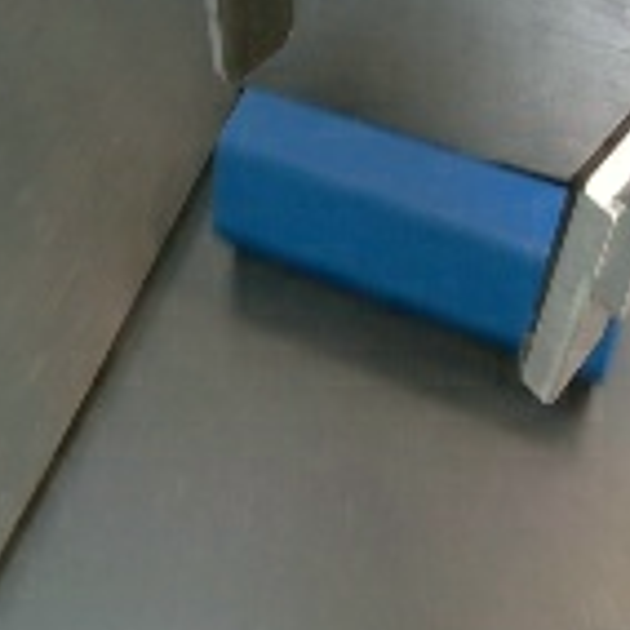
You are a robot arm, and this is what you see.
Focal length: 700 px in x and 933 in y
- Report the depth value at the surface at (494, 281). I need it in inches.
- 9.2 in
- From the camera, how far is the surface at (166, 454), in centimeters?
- 25.0 cm
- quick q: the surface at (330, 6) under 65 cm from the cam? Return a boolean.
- true
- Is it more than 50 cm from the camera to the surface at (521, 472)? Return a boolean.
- false
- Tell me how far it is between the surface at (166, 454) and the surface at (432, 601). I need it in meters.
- 0.100 m
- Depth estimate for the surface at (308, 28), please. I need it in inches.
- 12.5 in
